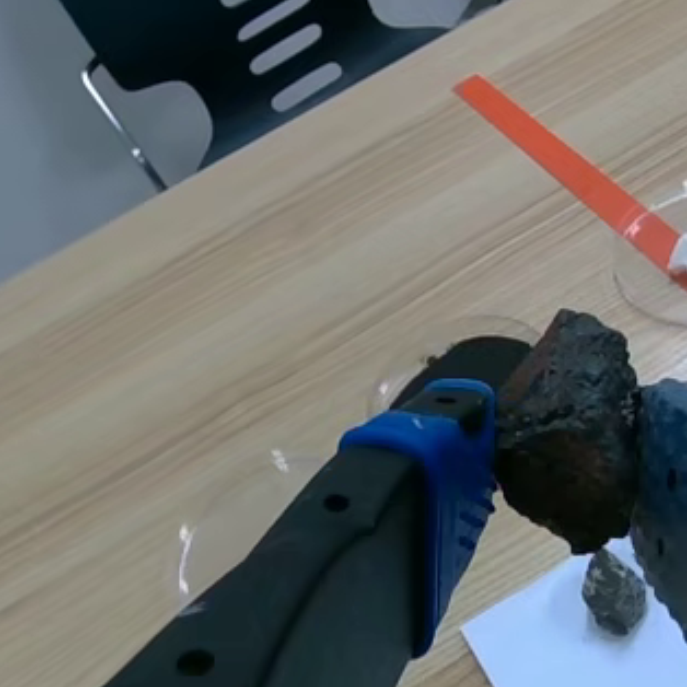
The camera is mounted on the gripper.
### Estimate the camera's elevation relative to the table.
11.3 in.

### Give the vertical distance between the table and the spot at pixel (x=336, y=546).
8.3 in.

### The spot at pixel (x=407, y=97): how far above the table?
0.0 in.

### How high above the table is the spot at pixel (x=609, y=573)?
0.8 in.

